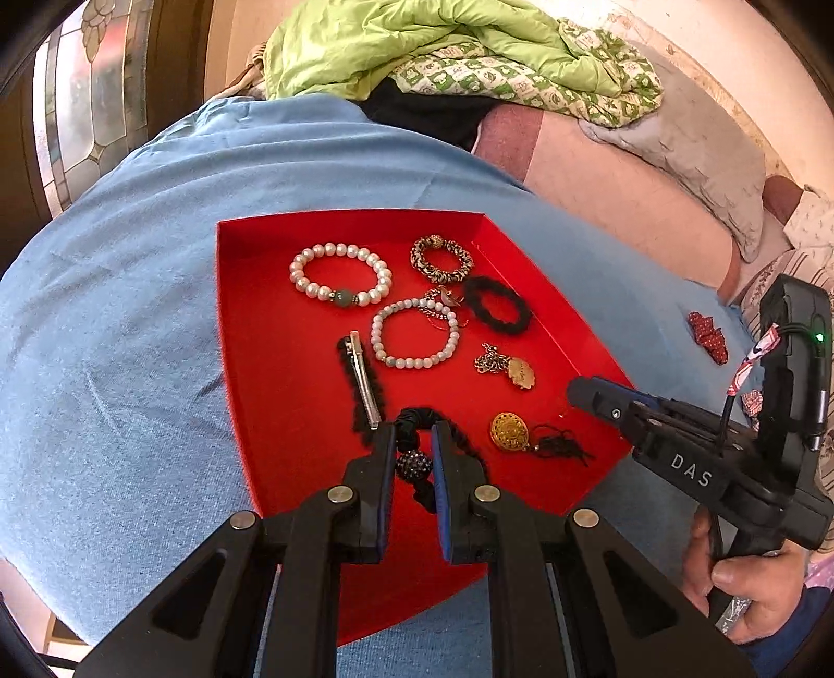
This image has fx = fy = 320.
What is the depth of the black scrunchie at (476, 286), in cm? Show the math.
Real size ≈ 6.0 cm
Edges: (463, 283), (528, 326)
Size in pixels = sqrt((528 - 463)^2 + (326 - 283)^2) = 78 px
Depth = focal length * real size / size in pixels = 320 * 6.0 / 78 = 24.6 cm
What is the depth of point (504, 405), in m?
0.189
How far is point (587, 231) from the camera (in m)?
0.469
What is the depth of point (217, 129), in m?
0.354
